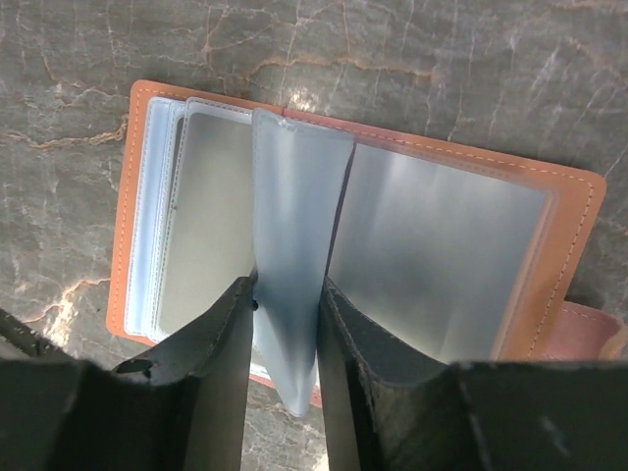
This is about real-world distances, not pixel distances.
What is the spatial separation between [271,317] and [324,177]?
0.162ft

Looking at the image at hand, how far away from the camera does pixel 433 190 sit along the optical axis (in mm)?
140

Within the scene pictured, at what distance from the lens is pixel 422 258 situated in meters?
0.143

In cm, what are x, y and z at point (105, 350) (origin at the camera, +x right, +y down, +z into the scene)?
(-9.4, 5.2, 18.3)

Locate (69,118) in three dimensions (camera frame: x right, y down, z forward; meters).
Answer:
(-0.100, -0.048, 0.166)

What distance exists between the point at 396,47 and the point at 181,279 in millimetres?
110

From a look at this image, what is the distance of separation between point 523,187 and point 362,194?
0.050m

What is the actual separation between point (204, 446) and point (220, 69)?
5.04 inches

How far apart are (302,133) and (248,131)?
24 mm

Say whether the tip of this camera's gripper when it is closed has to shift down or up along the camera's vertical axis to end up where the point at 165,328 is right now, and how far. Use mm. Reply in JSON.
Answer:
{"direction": "down", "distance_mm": 19}

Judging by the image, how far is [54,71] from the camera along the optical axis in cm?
16.4

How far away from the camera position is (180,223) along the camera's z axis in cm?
15.2

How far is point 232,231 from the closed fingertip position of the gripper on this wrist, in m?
0.027

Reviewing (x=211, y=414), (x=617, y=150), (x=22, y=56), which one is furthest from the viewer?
(x=22, y=56)

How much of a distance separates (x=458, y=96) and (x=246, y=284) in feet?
0.292

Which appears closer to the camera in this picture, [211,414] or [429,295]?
[211,414]

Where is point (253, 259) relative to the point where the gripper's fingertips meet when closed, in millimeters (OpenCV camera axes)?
(-11, -9, 5)

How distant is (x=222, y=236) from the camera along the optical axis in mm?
152

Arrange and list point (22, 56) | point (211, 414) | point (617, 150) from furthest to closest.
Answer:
point (22, 56) → point (617, 150) → point (211, 414)

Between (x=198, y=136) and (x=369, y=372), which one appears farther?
(x=198, y=136)

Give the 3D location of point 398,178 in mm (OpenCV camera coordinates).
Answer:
(28, -19, 141)

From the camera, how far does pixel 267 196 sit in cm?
13.5

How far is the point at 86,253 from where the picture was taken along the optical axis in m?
0.176

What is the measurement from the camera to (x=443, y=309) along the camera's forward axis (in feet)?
0.475

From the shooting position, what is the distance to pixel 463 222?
140 mm

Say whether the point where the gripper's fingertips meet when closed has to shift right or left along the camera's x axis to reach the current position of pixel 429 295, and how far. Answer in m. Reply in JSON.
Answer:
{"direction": "right", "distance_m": 0.049}

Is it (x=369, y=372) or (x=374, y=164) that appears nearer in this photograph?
(x=369, y=372)
